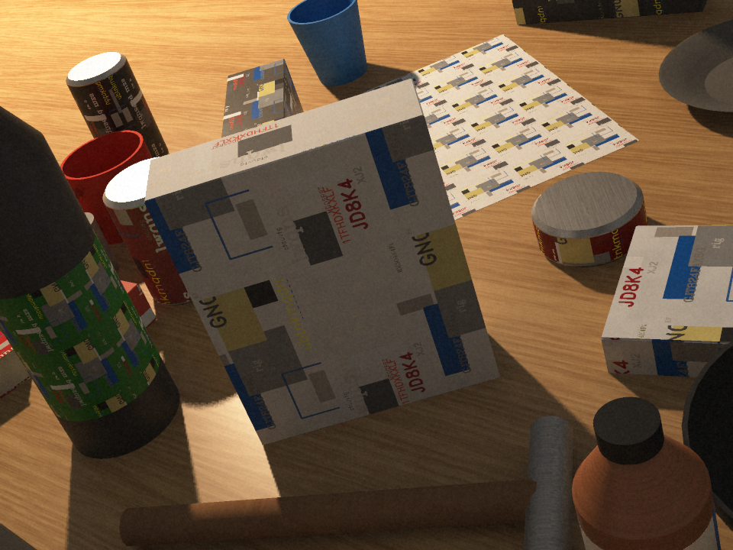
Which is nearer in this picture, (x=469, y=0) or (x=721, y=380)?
(x=721, y=380)

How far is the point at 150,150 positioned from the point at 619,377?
61.4 cm

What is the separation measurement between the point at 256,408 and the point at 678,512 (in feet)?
1.095

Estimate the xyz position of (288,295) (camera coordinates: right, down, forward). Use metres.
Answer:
(-0.050, 0.013, 0.689)

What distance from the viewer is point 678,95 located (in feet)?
3.061

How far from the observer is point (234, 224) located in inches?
25.83

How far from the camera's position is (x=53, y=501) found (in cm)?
77.8

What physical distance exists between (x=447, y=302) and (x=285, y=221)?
0.123 m

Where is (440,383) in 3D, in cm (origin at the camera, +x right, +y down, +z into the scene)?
(5.1, 7.4, 74.3)

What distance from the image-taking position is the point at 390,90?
664mm

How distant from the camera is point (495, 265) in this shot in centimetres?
85.0

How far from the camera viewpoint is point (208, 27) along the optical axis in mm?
1454

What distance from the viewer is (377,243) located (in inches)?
26.52

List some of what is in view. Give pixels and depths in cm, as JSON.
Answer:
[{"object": "cup", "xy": [330, 39], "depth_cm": 115.1}, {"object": "bottle", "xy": [642, 486], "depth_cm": 48.6}]

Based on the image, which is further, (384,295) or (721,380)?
(384,295)

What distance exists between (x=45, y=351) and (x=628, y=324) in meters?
0.392

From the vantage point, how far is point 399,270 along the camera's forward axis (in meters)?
0.687

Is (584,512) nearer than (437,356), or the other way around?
(584,512)
